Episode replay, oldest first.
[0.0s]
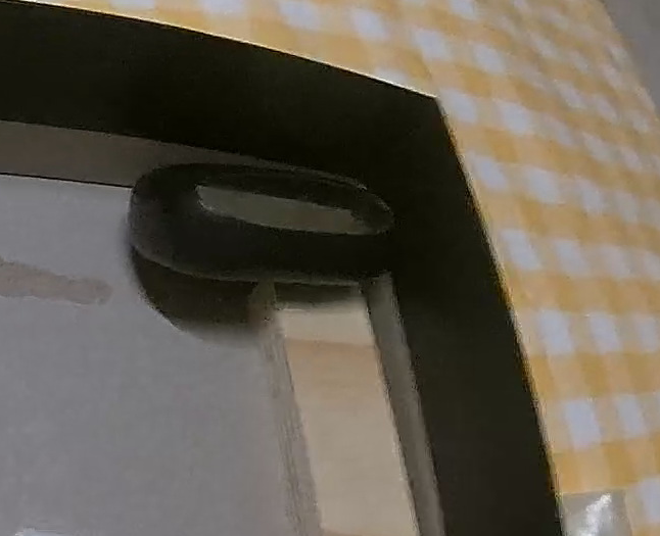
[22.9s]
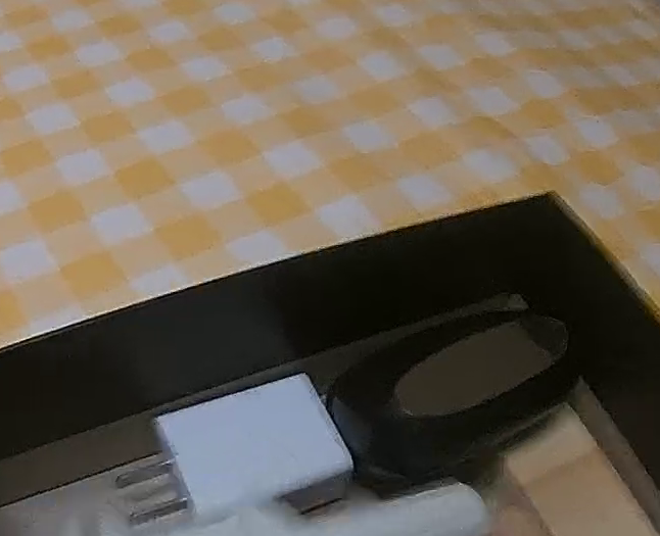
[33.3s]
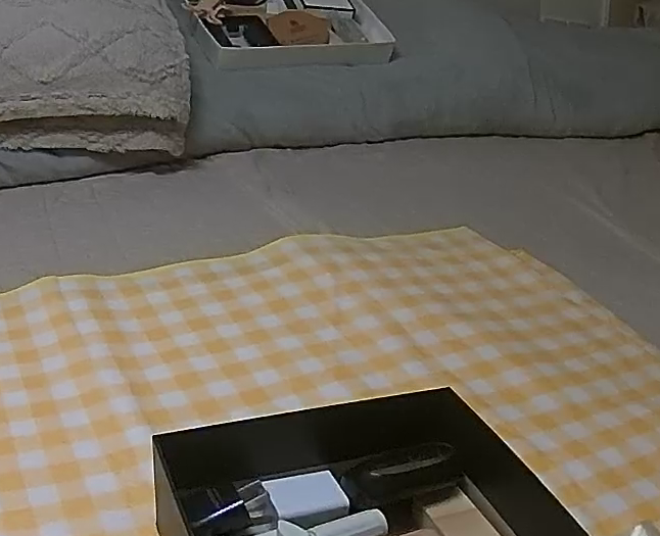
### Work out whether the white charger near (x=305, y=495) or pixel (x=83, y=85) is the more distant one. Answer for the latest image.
pixel (x=83, y=85)

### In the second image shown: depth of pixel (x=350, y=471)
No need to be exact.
around 8 inches

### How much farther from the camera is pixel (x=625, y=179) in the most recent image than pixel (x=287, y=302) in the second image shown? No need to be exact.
40 inches

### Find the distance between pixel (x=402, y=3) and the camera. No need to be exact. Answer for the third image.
around 55 inches

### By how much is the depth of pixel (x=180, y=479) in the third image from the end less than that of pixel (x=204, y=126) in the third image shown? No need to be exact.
36 inches

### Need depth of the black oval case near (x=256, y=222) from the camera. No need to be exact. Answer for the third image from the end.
around 8 inches

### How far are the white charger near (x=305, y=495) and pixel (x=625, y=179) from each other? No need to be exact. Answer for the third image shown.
around 39 inches

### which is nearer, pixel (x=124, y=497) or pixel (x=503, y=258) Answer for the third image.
pixel (x=124, y=497)

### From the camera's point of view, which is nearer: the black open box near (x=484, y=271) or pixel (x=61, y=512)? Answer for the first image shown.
pixel (x=61, y=512)

